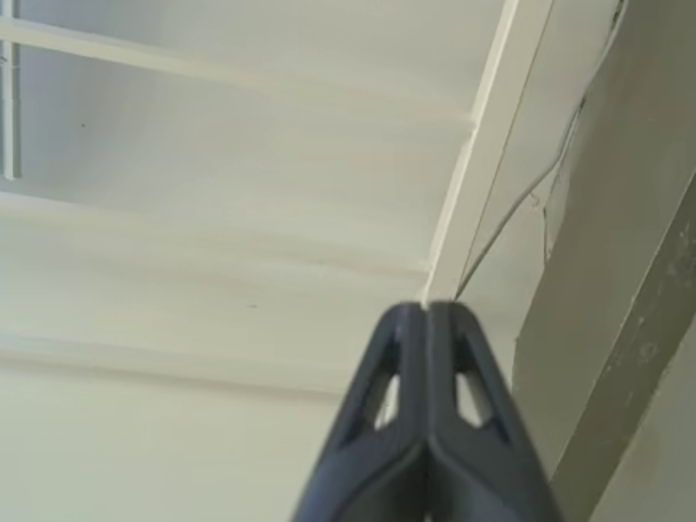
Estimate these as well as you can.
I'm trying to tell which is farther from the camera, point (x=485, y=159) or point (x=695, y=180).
point (x=485, y=159)
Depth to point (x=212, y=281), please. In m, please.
1.069m
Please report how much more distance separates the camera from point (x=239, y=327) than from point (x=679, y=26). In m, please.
0.260m
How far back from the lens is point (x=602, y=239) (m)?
0.907m
